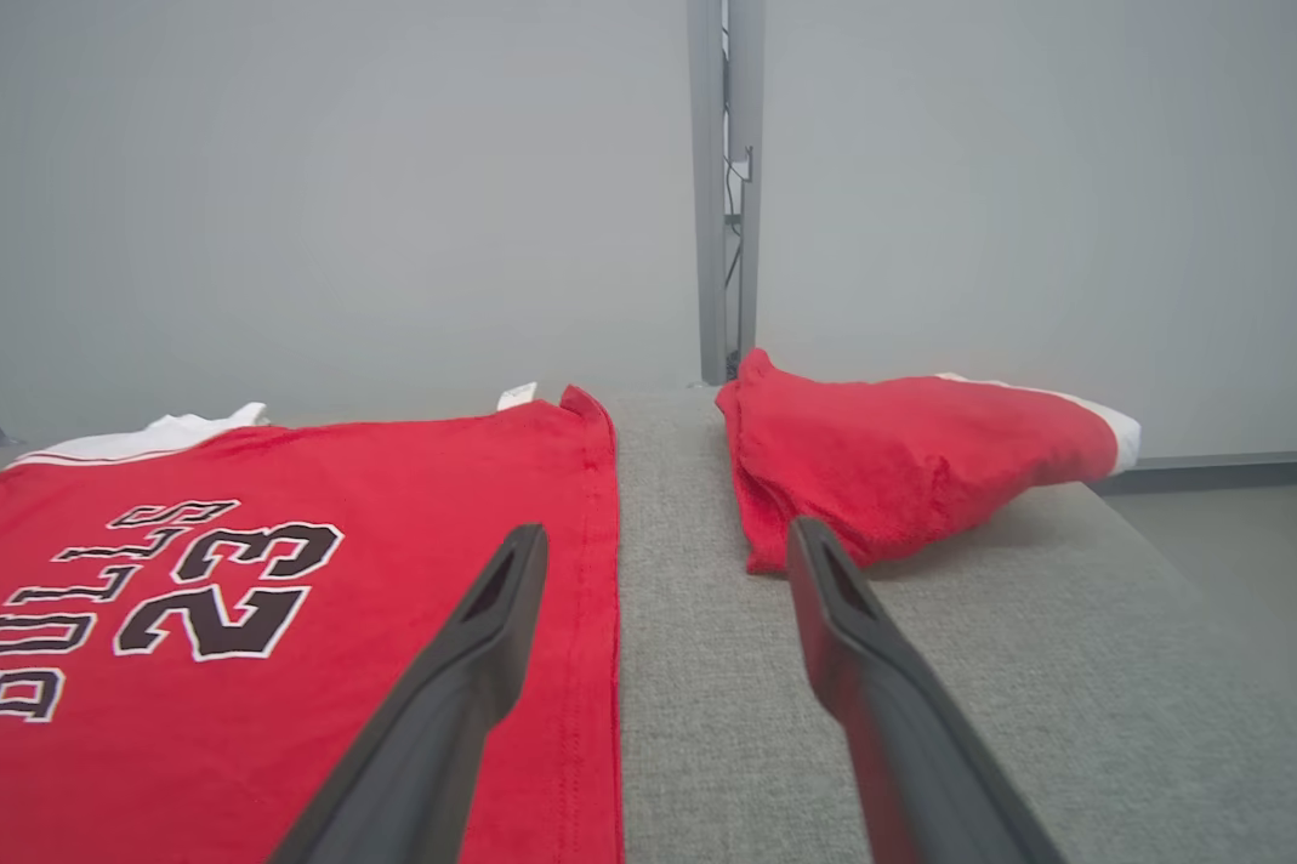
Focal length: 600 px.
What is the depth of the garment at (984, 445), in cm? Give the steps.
Physical span ≈ 17.7 cm
Edge pixels: (732, 462), (1140, 435)
Span in pixels = √((1140 - 732)² + (462 - 435)²) = 409 px
Distance = focal length × physical span / span in pixels = 600 × 17.7 / 409 = 26.0 cm
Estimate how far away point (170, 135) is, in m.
0.603
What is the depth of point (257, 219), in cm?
65.2
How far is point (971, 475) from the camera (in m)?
0.243
